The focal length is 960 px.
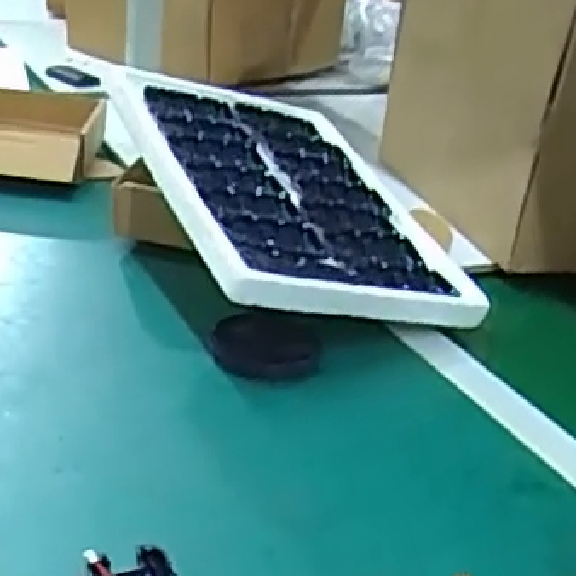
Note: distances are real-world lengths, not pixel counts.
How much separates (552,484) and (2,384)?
0.374 meters

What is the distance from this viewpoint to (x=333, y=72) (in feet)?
5.094

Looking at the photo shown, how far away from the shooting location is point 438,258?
0.843 meters

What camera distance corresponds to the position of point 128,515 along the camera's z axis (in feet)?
1.777

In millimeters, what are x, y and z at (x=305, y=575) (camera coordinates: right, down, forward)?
(10, 156, 519)

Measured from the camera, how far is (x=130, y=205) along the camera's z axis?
87.6cm

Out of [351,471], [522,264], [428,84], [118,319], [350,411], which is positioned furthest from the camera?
[428,84]

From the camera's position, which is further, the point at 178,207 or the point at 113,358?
the point at 178,207

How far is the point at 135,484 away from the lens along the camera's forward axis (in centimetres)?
56.7

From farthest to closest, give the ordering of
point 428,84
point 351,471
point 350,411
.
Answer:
point 428,84, point 350,411, point 351,471

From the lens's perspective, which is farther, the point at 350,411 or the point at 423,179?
the point at 423,179

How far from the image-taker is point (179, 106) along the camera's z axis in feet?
2.944

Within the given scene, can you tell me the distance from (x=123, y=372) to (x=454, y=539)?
0.854 ft

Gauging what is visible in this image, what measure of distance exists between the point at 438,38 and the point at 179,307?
43.9 centimetres

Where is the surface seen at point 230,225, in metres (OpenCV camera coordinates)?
(-0.044, -0.048, 0.741)

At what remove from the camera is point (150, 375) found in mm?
682

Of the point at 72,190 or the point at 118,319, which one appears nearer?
the point at 118,319

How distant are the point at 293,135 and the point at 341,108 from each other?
0.529 metres

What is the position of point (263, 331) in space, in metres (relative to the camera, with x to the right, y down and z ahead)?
(-0.019, 0.034, 0.749)

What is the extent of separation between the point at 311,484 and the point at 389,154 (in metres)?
0.634

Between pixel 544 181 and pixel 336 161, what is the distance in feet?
0.655

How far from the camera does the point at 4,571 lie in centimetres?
49.2

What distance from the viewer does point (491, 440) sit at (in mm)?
661
